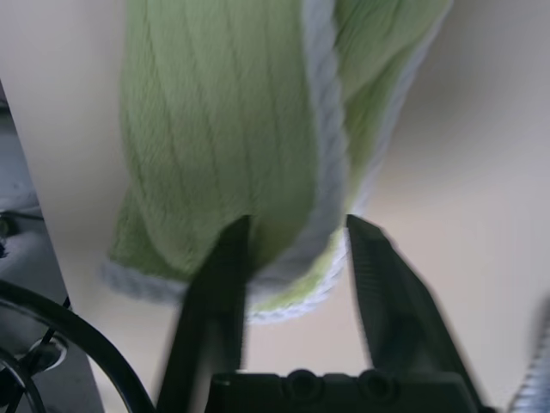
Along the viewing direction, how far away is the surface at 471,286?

162 millimeters

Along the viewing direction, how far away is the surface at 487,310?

166 millimeters

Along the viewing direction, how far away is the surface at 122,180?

147 millimeters

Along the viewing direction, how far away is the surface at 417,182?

143 millimeters

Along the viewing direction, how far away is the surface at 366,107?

130 millimeters

